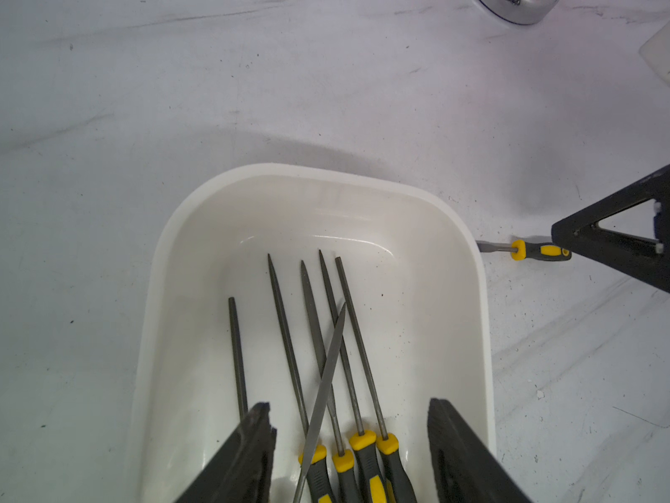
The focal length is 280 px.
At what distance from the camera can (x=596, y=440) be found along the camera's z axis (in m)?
0.263

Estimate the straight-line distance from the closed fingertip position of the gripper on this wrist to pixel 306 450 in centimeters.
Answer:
10.0

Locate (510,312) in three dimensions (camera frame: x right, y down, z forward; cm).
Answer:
(15.8, 5.1, 25.0)

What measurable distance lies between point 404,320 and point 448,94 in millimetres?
199

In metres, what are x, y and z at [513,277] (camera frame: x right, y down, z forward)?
(0.164, 0.022, 0.256)

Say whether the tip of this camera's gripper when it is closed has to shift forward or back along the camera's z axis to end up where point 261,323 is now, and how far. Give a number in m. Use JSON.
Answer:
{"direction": "forward", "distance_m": 0.086}

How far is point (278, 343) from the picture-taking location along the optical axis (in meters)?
0.183

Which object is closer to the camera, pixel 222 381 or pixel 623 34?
pixel 222 381

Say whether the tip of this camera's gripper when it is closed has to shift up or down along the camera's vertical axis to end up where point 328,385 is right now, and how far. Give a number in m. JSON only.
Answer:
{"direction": "down", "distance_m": 0.030}

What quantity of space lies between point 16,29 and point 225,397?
9.12 inches

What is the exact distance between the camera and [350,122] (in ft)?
0.735

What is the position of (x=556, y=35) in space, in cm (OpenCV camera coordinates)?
(26.0, -23.7, 32.6)

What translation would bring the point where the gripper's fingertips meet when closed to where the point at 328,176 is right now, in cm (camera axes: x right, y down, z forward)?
(-0.5, -8.6, 4.6)

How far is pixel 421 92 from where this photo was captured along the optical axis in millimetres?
251

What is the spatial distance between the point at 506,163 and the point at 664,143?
303mm

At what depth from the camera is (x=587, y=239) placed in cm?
16.4

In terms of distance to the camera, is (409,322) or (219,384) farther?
(409,322)

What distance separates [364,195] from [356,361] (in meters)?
0.109

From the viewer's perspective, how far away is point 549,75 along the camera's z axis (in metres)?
0.312

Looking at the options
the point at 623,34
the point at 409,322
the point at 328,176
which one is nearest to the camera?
the point at 328,176

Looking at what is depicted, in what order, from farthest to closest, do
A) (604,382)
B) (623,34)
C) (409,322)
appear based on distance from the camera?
1. (623,34)
2. (604,382)
3. (409,322)

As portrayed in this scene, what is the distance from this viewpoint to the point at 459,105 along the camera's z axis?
264 mm

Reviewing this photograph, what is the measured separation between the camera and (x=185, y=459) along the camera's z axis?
160 mm

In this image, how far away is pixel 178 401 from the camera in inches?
6.34

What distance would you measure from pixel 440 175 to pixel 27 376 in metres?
0.295

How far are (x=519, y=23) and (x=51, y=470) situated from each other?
0.506 m

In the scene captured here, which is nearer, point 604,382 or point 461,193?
point 461,193
